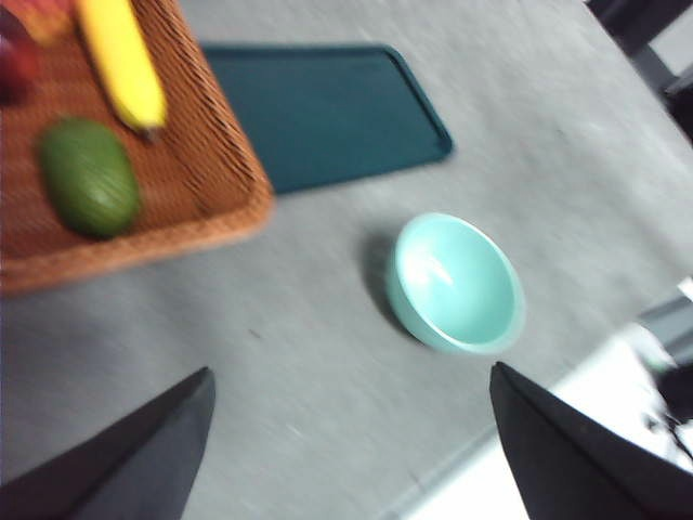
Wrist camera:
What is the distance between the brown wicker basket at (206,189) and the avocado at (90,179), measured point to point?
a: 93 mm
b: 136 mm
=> a
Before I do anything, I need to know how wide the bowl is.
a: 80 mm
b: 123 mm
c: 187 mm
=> b
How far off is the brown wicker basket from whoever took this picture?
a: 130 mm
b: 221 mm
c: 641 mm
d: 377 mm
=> d
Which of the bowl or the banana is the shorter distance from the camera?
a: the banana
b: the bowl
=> a
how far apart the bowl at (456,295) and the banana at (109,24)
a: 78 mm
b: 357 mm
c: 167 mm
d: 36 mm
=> b
